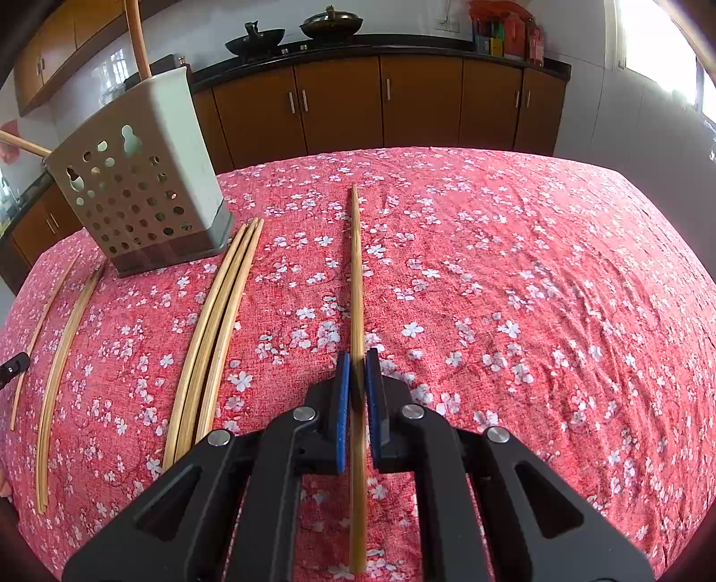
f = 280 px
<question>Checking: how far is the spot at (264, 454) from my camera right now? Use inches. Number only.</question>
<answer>2.2</answer>
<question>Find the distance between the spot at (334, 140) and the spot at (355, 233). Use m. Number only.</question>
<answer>1.196</answer>
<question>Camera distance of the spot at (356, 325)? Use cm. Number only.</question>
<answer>13.7</answer>
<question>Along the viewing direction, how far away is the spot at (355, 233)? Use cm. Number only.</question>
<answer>18.7</answer>
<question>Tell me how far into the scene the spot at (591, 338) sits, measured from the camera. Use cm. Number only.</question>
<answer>12.2</answer>
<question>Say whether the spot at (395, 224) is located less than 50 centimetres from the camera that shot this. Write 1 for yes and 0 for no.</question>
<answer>1</answer>
